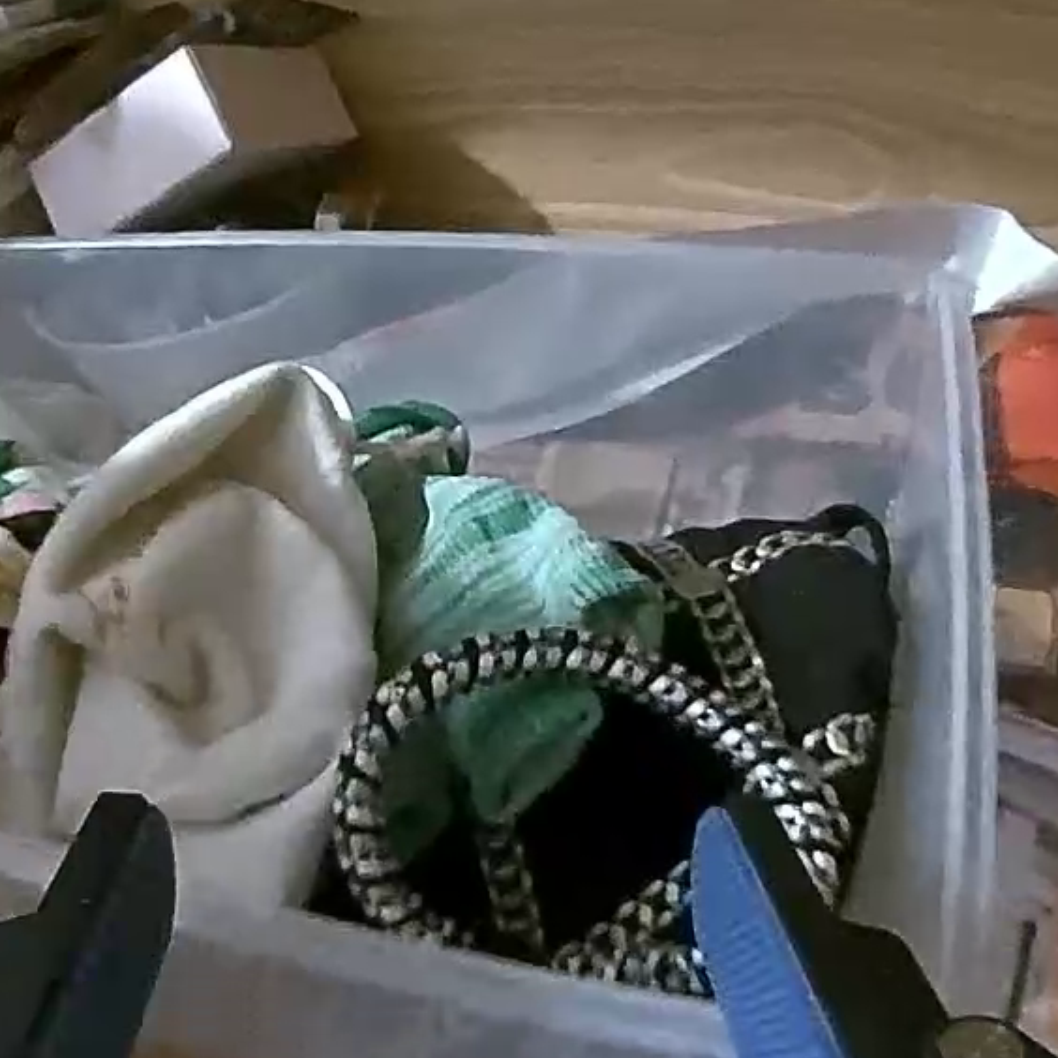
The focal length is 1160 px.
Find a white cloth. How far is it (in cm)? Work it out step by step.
Location: (192, 642)
Opposite edges: (32, 561), (373, 665)
Span in pixels = √((373 - 32)² + (665 - 561)²) = 357 px
Actual span ≈ 4.8 cm
Depth = focal length × actual span / span in pixels = 1160 × 4.8 / 357 = 15.6 cm
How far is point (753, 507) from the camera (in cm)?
26.3
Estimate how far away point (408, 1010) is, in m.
0.121
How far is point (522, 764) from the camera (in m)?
0.154
